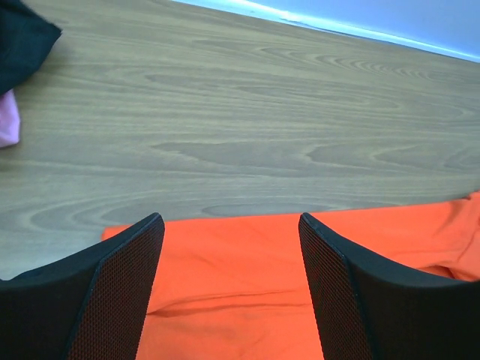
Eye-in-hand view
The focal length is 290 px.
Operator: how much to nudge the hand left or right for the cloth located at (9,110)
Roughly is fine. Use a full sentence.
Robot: To be in line with the cloth located at (9,110), the fingertips should slide 21 cm left.
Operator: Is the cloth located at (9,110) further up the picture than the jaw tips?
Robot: Yes.
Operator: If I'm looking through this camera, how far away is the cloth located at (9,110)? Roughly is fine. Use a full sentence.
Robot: The estimated depth of the cloth located at (9,110) from the camera is 27 cm.
